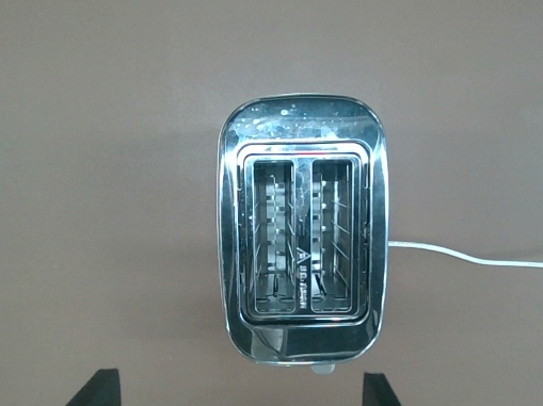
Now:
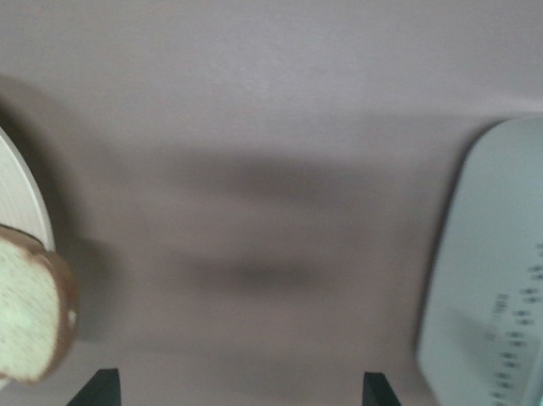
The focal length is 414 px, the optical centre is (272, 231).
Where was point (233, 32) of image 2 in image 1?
[84, 99]
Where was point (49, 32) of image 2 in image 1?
out of view
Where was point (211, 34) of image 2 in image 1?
[72, 102]
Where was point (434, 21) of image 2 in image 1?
[201, 76]
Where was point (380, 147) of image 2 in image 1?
[185, 154]
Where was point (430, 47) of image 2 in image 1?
[202, 90]
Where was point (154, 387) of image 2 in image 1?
[68, 342]
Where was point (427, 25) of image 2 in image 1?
[197, 78]
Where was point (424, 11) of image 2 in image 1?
[194, 71]
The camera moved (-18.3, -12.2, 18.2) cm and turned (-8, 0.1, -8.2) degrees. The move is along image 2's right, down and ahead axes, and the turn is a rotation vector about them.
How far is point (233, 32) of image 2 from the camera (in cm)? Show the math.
Same point in image 1: (84, 99)
Lens distortion: small
With the camera's turn undone = (84, 99) rotated by (8, -0.1, 8.2) degrees = (98, 4)
Disparity in x = 98 − 233 = -135 px
Pixels from centre = 98 − 272 = -174 px
Depth = (focal length × move right − pixels from centre × move ahead) / disparity = (414 × (-18.3) − (-174) × 18.2) / (-135) = (-7576.2 − (-3166.8)) / (-135) = -4409.4 / (-135) = 32.7 cm
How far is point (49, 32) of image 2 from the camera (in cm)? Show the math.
Same point in image 1: out of view, so can't triangulate
Estimated depth ≈ 32.6 cm
